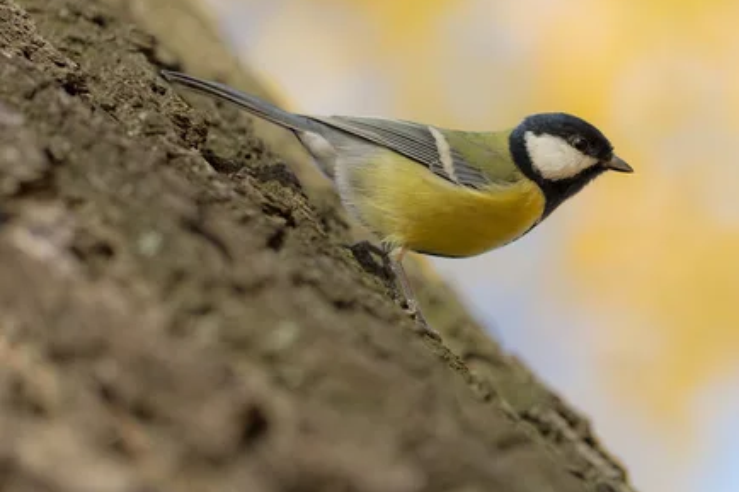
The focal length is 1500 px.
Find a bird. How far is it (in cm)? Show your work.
Pixel: (438, 176)
Endpoints: (162, 74), (629, 172)
Apparent size = √((629 − 162)² + (172 − 74)²) = 477 px
Physical size ≈ 13.7 cm
Distance from the camera = focal length × physical size / apparent size = 1500 × 13.7 / 477 = 43.1 cm
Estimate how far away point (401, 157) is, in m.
0.427
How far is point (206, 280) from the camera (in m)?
0.270
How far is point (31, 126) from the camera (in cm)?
28.2
